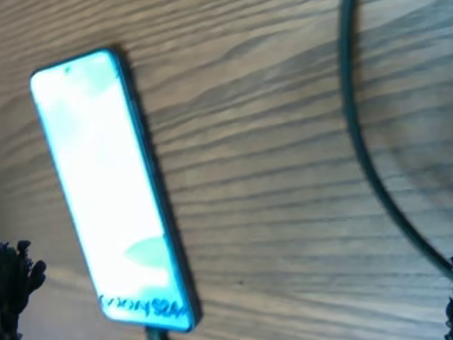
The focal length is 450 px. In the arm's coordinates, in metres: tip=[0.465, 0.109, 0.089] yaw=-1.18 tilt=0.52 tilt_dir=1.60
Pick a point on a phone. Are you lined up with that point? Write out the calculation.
Phone: at (80, 87)
Where the gripper would land: (360, 140)
Offset right in the image: about -0.148 m
Offset up in the image: about 0.007 m
Image right, in the arm's axes = (cos(yaw), sin(yaw)) = (cos(-1.18), sin(-1.18)) = (0.381, -0.925)
Image up, in the arm's axes = (-sin(yaw), cos(yaw)) = (0.925, 0.381)
Move = offset right * image right + offset up * image up = -0.148 * (0.381, -0.925) + 0.007 * (0.925, 0.381) = (-0.050, 0.140) m
Target = tip + move = (0.465, 0.109) + (-0.050, 0.140) = (0.415, 0.249) m
Length of the move = sqrt((-0.050)^2 + 0.140^2) = 0.149 m
Lined up (within 0.02 m)? 0.149 >= 0.02, so no
